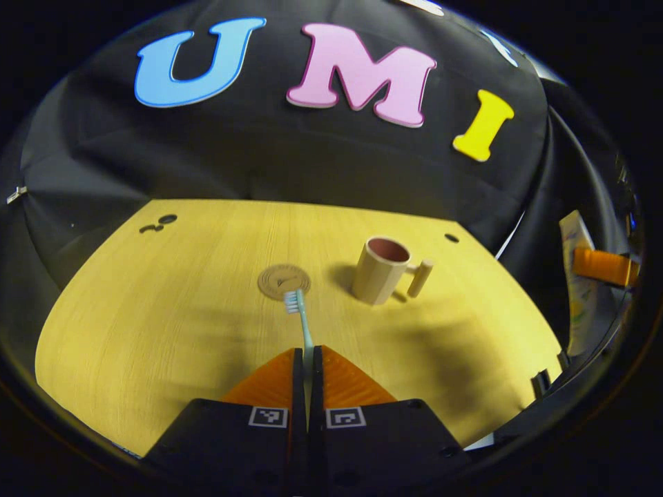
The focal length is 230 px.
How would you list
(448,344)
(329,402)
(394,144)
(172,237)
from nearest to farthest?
(329,402) → (448,344) → (172,237) → (394,144)

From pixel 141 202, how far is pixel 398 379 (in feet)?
2.72

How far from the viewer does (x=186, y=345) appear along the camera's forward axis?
0.23m

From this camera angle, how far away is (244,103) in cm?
37.4

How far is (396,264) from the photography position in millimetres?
312

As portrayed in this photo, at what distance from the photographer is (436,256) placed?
21.53 inches

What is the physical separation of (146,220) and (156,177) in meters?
0.15

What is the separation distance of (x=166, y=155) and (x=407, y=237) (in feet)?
2.38

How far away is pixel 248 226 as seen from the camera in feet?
1.68

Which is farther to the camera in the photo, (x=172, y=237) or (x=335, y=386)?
(x=172, y=237)

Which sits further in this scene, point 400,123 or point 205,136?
point 400,123

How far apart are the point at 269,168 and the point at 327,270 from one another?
35.0cm

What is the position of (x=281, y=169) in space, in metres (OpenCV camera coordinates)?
(-0.130, -0.243, 0.549)

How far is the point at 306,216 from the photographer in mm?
608

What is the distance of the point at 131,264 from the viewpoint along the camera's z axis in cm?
30.8

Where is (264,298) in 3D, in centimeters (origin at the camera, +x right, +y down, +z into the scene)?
(-10.7, 9.2, 33.5)

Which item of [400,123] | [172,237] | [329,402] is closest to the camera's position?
[329,402]

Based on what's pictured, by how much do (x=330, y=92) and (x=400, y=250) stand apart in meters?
0.43

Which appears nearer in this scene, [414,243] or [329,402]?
[329,402]

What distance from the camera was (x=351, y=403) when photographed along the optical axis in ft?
0.24

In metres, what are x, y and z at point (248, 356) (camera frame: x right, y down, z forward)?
(-0.105, 0.161, 0.242)

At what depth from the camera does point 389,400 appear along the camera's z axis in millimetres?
73

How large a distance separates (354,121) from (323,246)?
0.36 metres
